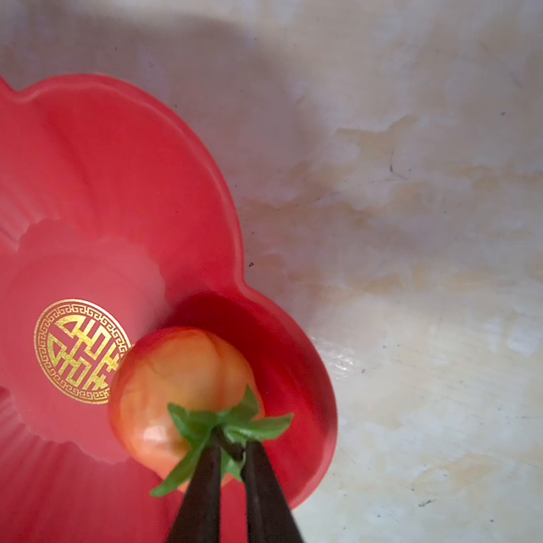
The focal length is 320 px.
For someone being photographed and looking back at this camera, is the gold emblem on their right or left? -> right
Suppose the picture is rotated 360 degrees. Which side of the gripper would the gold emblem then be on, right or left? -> left
